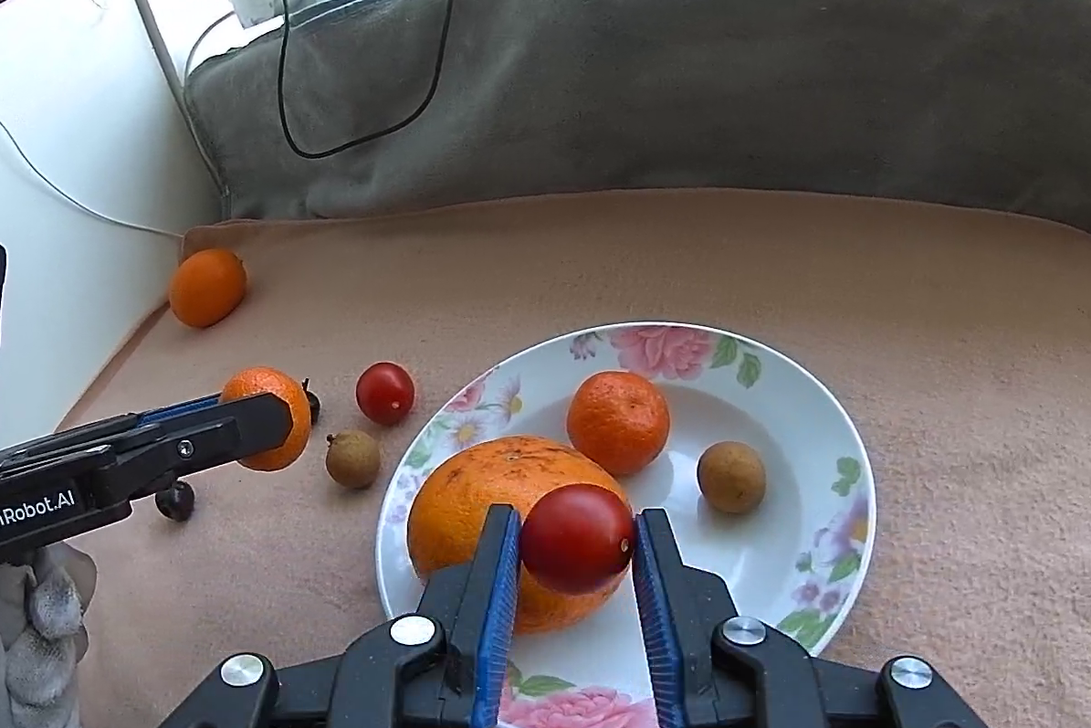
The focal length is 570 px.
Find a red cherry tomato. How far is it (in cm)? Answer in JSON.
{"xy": [578, 538], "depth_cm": 11.1}
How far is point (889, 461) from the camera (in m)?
0.206
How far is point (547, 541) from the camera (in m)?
0.112
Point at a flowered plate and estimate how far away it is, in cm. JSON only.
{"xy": [832, 582], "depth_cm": 15.2}
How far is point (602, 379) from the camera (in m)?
0.223
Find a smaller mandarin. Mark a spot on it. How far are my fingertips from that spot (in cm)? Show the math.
Where the fingertips would meet: at (574, 537), depth ~ 12.9 cm
Smaller mandarin: at (619, 422), depth ~ 21.3 cm
Forward = object depth - fingertip depth = 21.3 - 12.9 = 8.4 cm
Right of the fingertips ~ 1.8 cm
Down from the fingertips ~ -2.1 cm
Straight-line distance = sqrt(forward**2 + right**2 + down**2) = sqrt(8.4**2 + 1.8**2 + (-2.1)**2) = 8.8 cm
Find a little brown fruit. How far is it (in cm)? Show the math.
Position in the image: (731, 477)
Opposite edges: (731, 441), (731, 515)
Size in pixels = 515 - 441 = 74 px
Real size ~ 2.7 cm
Depth = focal length * real size / size in pixels = 570 * 2.7 / 74 = 20.8 cm
